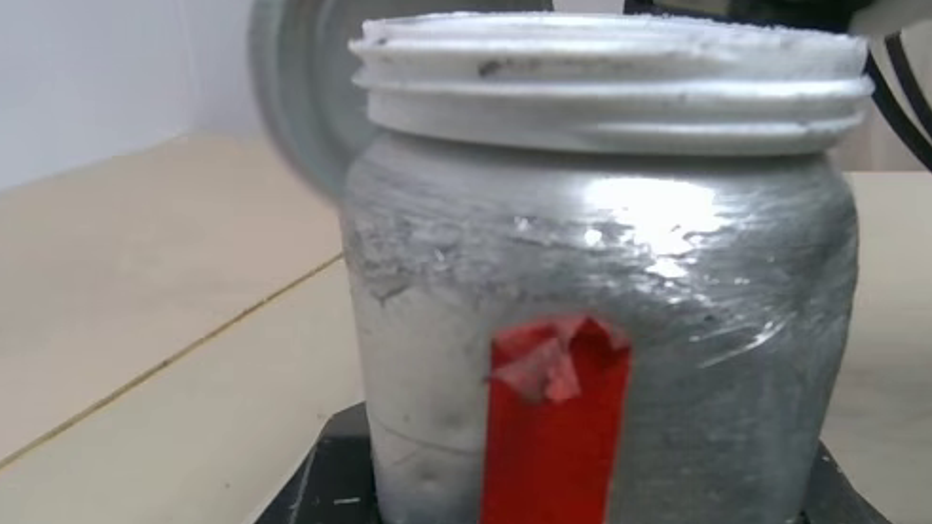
Query: what depth is the lid at (541, 82) at
Tell me briefly.
Result: 0.053 metres.
Query: How long is the lid at (541, 82) at its longest point? Tell me briefly.
Result: Roughly 0.041 metres.
